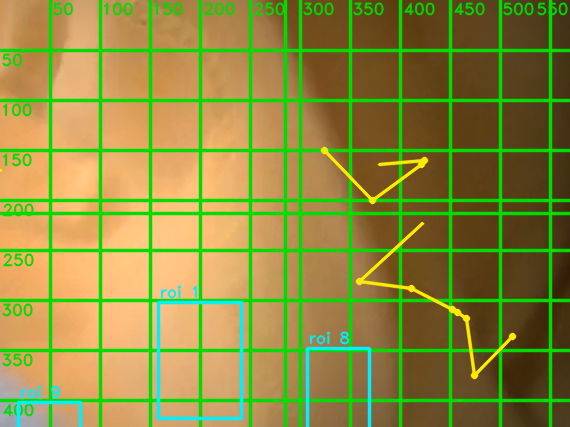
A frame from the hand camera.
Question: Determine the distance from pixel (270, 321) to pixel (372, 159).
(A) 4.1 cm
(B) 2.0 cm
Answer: (A)

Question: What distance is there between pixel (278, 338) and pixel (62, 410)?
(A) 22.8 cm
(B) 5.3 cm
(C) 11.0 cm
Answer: (C)

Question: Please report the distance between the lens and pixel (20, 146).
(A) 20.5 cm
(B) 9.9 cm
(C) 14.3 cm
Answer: (A)

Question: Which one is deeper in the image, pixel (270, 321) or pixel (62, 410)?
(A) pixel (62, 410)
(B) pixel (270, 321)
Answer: (A)

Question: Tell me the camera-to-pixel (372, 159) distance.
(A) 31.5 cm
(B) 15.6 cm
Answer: (B)

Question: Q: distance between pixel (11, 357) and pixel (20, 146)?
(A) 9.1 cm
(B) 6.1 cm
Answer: (B)

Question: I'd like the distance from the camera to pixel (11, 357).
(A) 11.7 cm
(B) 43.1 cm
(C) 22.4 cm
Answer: (C)

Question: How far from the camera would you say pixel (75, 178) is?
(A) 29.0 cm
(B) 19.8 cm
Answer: (B)

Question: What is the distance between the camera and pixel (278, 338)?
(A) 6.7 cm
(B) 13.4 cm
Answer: (B)

